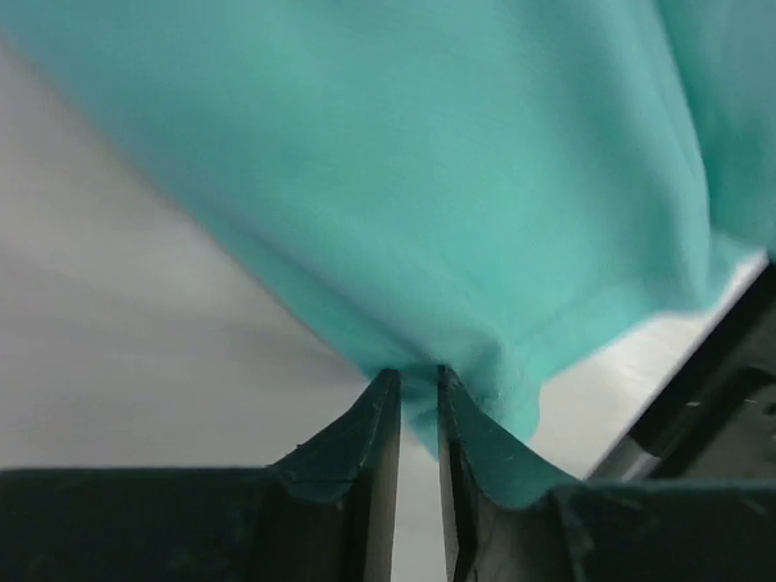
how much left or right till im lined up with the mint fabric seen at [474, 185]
1.4 cm right

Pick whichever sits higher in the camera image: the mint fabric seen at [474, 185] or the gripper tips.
The mint fabric seen at [474, 185]

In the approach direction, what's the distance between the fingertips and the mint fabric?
Approx. 3.2 cm

